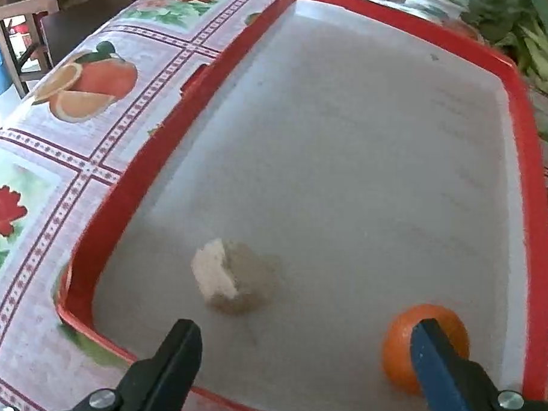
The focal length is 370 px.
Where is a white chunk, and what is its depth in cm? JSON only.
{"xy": [235, 281], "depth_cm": 13.4}
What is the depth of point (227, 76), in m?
0.205
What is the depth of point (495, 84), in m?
0.265
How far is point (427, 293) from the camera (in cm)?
16.8
